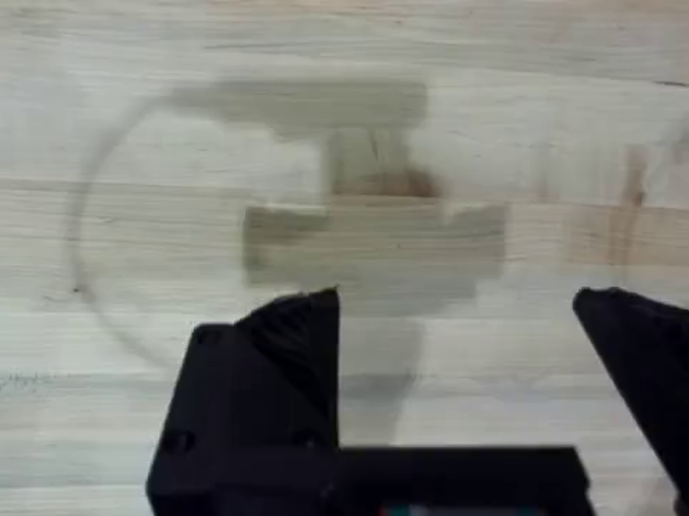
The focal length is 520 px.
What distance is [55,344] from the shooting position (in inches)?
14.63

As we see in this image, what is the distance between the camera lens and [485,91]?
1.222ft

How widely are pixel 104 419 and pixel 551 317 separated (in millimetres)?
350

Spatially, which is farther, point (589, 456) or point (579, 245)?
point (589, 456)

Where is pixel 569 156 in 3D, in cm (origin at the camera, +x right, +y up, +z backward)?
(16.6, 7.5, -38.9)

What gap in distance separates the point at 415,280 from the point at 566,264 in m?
0.12

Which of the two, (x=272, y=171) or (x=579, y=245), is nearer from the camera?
(x=272, y=171)

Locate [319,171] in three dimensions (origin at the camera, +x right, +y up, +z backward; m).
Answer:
(-0.018, 0.061, -0.370)

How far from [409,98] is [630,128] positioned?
16.8cm

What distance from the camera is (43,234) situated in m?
0.36

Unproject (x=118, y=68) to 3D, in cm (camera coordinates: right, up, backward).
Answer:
(-14.8, 12.5, -34.2)

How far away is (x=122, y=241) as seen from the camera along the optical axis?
1.192ft

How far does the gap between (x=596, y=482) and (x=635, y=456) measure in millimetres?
40

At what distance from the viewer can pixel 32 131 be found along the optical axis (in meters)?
0.34

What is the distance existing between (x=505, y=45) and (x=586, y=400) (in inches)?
11.27

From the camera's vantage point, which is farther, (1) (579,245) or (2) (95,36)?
(1) (579,245)

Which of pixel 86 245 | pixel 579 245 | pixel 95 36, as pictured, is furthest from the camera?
pixel 579 245

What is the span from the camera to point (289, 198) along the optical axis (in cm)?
37.1

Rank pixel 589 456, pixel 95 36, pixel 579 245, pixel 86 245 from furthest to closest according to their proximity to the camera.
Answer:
pixel 589 456
pixel 579 245
pixel 86 245
pixel 95 36

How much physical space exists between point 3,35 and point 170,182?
0.443 feet

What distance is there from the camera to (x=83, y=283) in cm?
36.6

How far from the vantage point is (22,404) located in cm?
37.7

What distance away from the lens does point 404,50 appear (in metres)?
0.36
